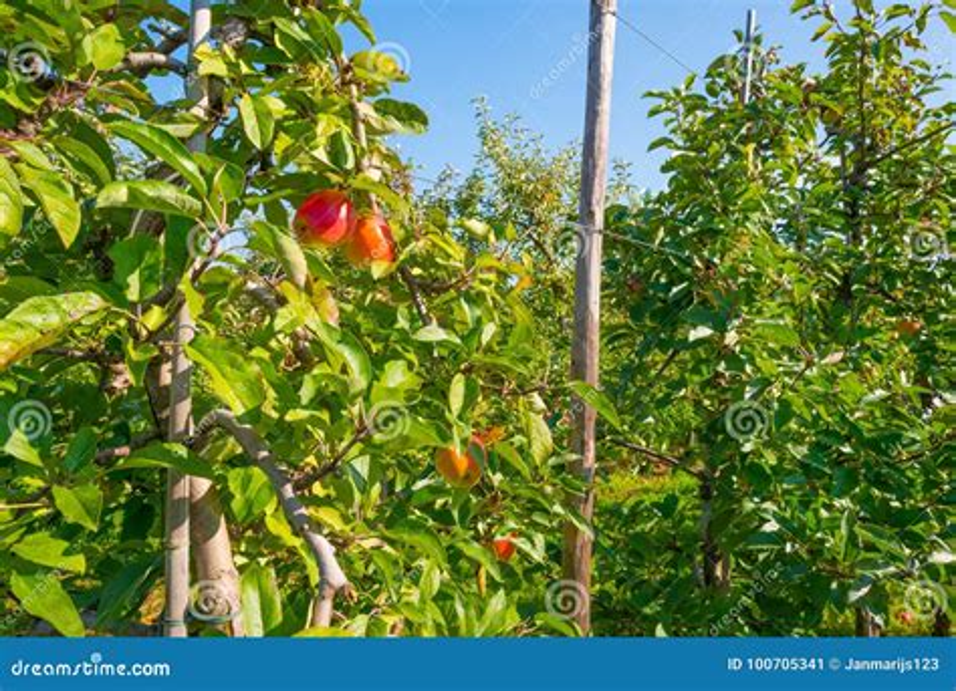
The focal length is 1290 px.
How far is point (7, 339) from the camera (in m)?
1.22
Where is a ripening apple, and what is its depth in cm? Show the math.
Location: (325, 218)
Edges: (297, 234), (351, 204)
Apparent span = sqrt((351 - 297)**2 + (234 - 204)**2) = 62 px
Real span ~ 7.5 cm
Distance from the camera = focal length * real span / apparent span = 1290 * 7.5 / 62 = 156.0 cm
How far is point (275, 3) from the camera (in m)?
1.57
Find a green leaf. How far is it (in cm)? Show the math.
Location: (148, 198)
Edges: (99, 194), (200, 204)
Apparent span = sqrt((200 - 99)**2 + (204 - 194)**2) = 101 px
Real span ~ 10.2 cm
Distance from the camera = focal length * real span / apparent span = 1290 * 10.2 / 101 = 130.3 cm
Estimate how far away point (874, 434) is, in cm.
205.6
